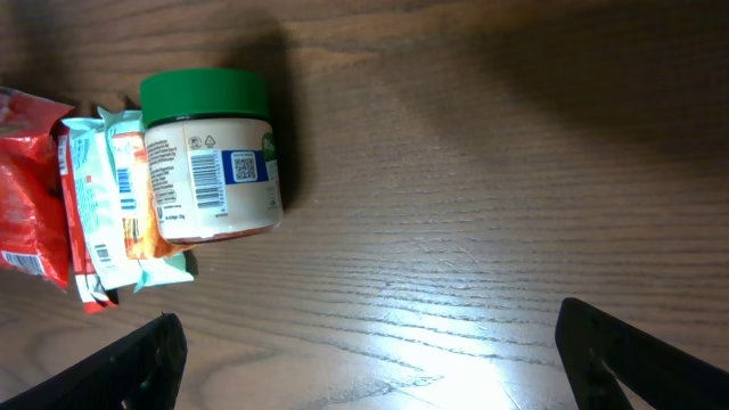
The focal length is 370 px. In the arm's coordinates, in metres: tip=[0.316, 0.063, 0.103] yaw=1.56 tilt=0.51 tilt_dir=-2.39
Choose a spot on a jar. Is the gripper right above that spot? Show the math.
Jar: at (209, 137)
Going straight down, the gripper lands at: (438, 254)
Offset right in the image: about -0.102 m
Offset up in the image: about 0.061 m
Image right, in the arm's axes = (cos(yaw), sin(yaw)) = (cos(1.56), sin(1.56)) = (0.011, 1.000)
Image up, in the arm's axes = (-sin(yaw), cos(yaw)) = (-1.000, 0.011)
Move = offset right * image right + offset up * image up = -0.102 * (0.011, 1.000) + 0.061 * (-1.000, 0.011) = (-0.062, -0.101) m
New position = tip + move = (0.316, 0.063) + (-0.062, -0.101) = (0.254, -0.038) m
Length of the move = sqrt((-0.062)^2 + (-0.101)^2) = 0.119 m
Lined up (within 0.02 m)? 0.119 >= 0.02, so no
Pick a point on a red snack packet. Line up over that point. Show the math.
Red snack packet: at (34, 240)
Going straight down, the gripper lands at: (438, 254)
Offset right in the image: about -0.312 m
Offset up in the image: about -0.008 m (measured parallel to the ground, though from here the point appears above the landing spot)
Image right, in the arm's axes = (cos(yaw), sin(yaw)) = (cos(1.56), sin(1.56)) = (0.011, 1.000)
Image up, in the arm's axes = (-sin(yaw), cos(yaw)) = (-1.000, 0.011)
Move = offset right * image right + offset up * image up = -0.312 * (0.011, 1.000) + (-0.008) * (-1.000, 0.011) = (0.005, -0.312) m
New position = tip + move = (0.316, 0.063) + (0.005, -0.312) = (0.321, -0.249) m
Length of the move = sqrt(0.005^2 + (-0.312)^2) = 0.312 m
Already lined up (within 0.02 m)? 0.312 >= 0.02, so no
